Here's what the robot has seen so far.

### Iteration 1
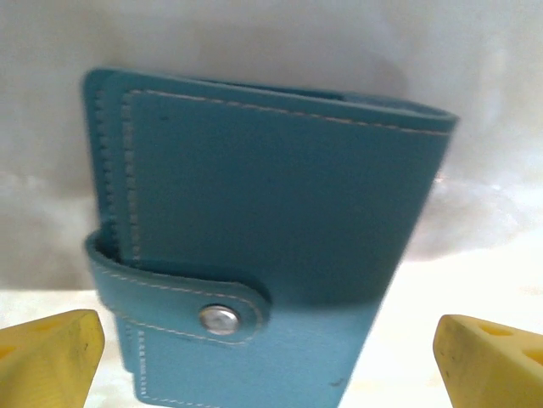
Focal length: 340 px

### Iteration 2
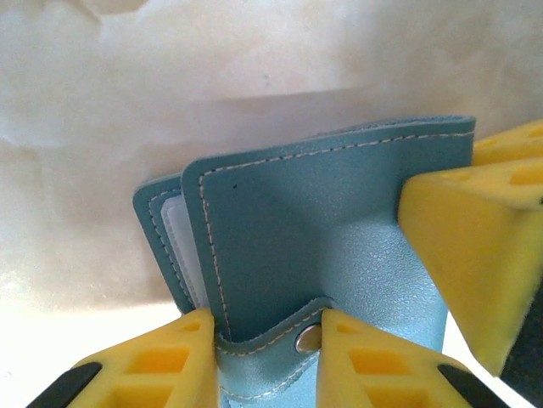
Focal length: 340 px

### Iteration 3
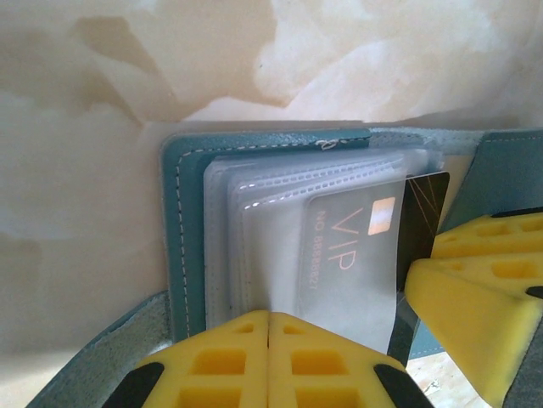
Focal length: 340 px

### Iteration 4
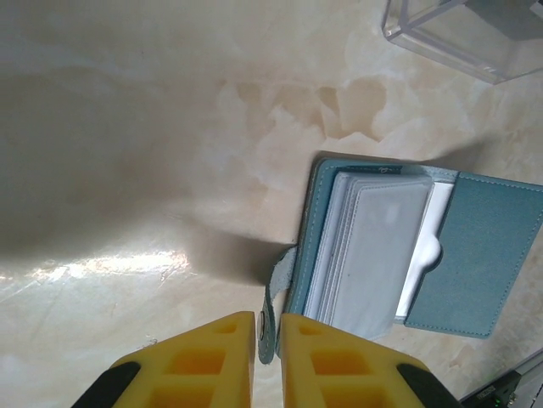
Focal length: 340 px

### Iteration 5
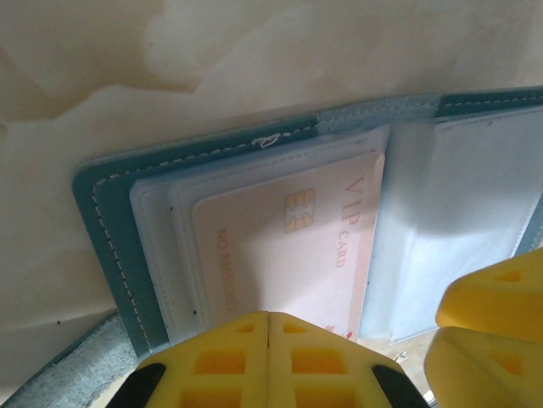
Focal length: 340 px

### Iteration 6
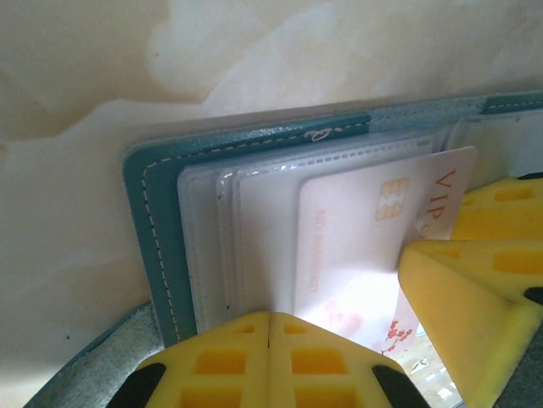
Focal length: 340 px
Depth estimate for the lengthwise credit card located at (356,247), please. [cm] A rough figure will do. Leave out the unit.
9
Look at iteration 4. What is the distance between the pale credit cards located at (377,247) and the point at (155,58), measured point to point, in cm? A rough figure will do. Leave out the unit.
13
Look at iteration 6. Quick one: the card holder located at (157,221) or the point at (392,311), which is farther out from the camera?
point at (392,311)
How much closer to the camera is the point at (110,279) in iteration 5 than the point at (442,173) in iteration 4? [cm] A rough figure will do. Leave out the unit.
11
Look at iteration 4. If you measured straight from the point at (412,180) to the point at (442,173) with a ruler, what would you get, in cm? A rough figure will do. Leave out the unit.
3
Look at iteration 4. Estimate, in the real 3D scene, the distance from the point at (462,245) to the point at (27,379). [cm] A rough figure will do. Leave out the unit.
22
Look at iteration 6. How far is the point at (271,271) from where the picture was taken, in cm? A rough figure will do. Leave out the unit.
8
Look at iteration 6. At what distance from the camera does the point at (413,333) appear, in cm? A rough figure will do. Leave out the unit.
13
